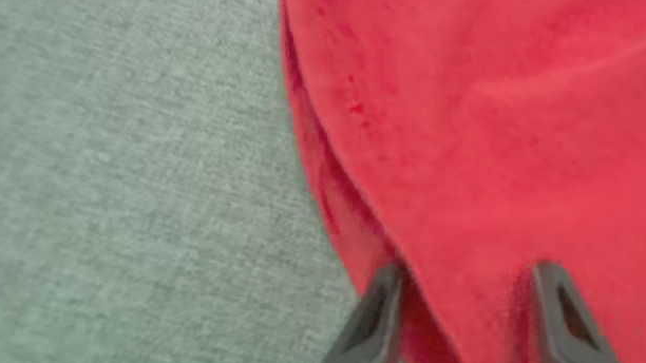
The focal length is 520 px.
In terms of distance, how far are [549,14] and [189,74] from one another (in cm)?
8.4

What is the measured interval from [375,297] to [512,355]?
29mm

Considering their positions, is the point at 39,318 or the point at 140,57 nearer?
the point at 39,318

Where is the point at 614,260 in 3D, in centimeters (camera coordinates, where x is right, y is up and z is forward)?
(6.0, -1.6, 9.6)

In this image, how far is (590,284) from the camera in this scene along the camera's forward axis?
0.094 metres

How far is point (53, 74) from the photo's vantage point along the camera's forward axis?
0.113 m

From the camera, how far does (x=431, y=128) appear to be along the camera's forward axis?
0.109 m

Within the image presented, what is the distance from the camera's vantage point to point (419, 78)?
0.114m

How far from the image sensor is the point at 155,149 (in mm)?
106

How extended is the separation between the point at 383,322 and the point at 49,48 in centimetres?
8.5

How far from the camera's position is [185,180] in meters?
0.103

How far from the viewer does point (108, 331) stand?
9.2 cm

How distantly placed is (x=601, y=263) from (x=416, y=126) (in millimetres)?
48

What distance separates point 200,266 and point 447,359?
0.047m

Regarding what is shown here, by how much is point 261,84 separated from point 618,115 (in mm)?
79

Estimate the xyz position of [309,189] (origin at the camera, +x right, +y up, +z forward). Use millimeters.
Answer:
(-2, -2, 104)

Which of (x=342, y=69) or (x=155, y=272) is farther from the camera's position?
(x=342, y=69)

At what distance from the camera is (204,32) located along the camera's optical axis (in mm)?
120

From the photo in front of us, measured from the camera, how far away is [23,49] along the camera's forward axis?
116 mm

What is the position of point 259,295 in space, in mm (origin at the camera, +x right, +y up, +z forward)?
(-11, -20, 94)

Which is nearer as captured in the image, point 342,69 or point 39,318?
point 39,318
